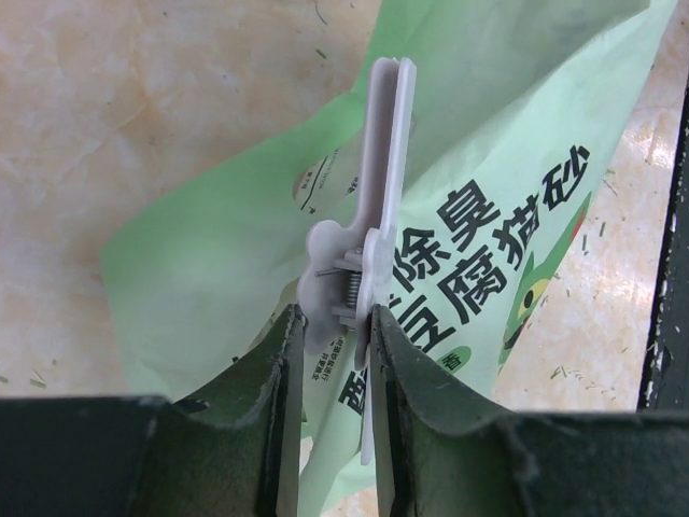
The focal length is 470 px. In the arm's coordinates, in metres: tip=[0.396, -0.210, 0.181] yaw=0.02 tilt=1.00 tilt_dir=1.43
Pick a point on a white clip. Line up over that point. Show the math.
White clip: at (381, 162)
Where the gripper would land: (339, 318)
Error right in the image: about 0.013 m
Error up in the image: about 0.051 m
Image right, in the arm's axes = (cos(yaw), sin(yaw)) = (cos(0.02), sin(0.02)) = (1.000, 0.020)
Image up, in the arm's axes = (-sin(yaw), cos(yaw)) = (-0.020, 1.000)
Move = error right * image right + error up * image up = 0.013 * (1.000, 0.020) + 0.051 * (-0.020, 1.000) = (0.012, 0.051) m
Target = tip + move = (0.396, -0.210) + (0.012, 0.051) = (0.408, -0.159) m
Distance to move = sqrt(0.012^2 + 0.051^2) = 0.052 m
Already lined up (within 0.02 m)? 0.052 >= 0.02, so no
